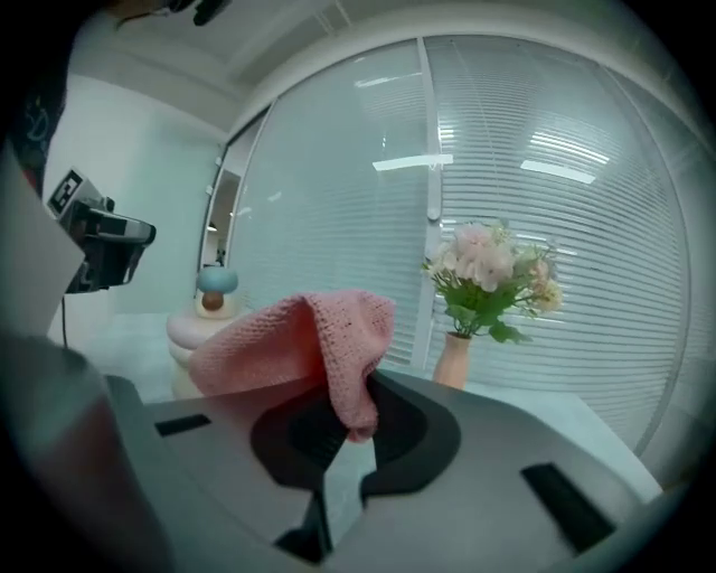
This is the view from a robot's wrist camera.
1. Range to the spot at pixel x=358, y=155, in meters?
0.496
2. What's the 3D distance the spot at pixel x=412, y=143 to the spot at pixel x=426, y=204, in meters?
0.218
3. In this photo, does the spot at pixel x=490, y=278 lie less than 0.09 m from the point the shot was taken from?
no
